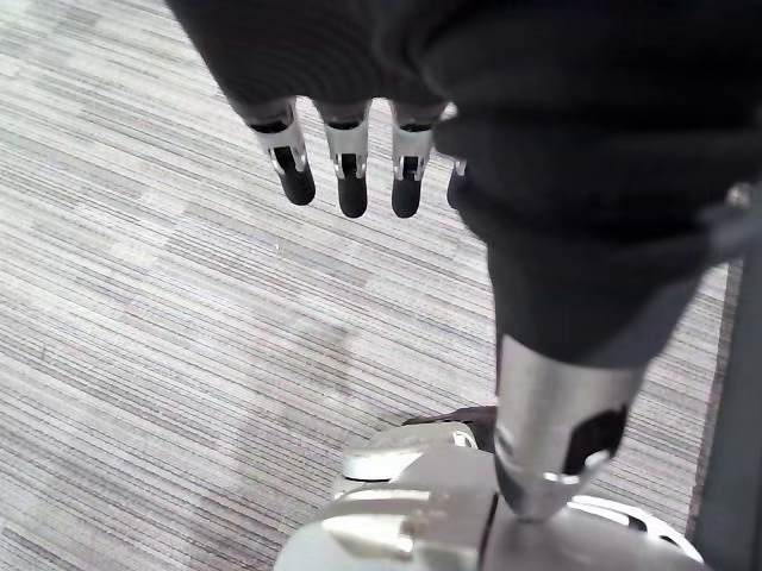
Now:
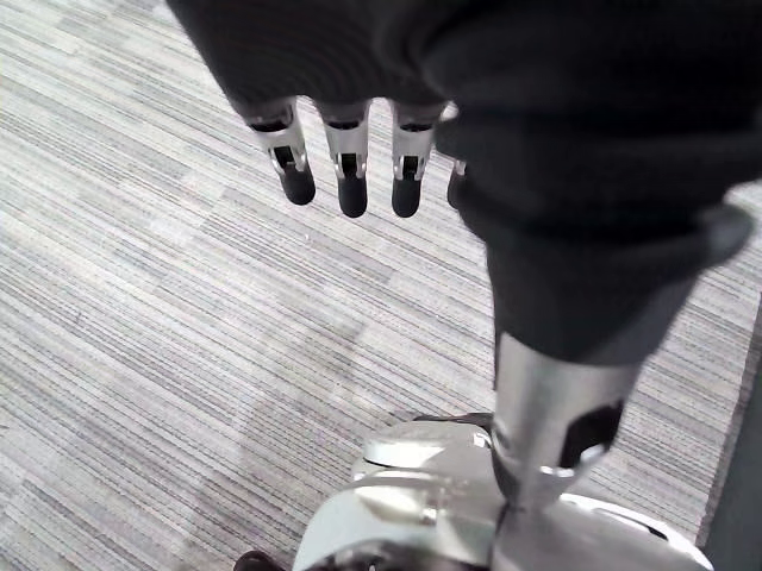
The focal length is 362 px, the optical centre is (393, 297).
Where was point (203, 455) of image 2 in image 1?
[189, 482]
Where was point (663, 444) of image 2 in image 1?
[649, 419]
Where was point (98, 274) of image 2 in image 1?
[60, 305]
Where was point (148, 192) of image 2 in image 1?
[105, 214]
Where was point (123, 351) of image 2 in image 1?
[94, 384]
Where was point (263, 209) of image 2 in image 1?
[229, 222]
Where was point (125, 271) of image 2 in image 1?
[88, 300]
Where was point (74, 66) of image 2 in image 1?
[16, 89]
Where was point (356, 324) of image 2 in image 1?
[336, 331]
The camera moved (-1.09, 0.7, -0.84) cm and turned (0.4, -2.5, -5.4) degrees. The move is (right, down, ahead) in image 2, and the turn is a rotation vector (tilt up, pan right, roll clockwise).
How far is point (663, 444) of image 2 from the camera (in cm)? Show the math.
In image 1: (649, 419)
Lens distortion: small
With the camera's turn undone = (649, 419) rotated by (-0.4, 2.5, 5.4) degrees = (661, 451)
Parallax in y = 451 - 444 = 7 px, too small to triangulate
Estimated depth ≈ 54.4 cm
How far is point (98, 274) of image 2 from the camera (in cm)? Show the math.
In image 1: (60, 305)
Lens distortion: small
With the camera's turn undone = (60, 305) rotated by (-0.4, 2.5, 5.4) degrees = (89, 278)
Parallax in x = 89 - 98 = -9 px, too small to triangulate
Estimated depth ≈ 60.4 cm
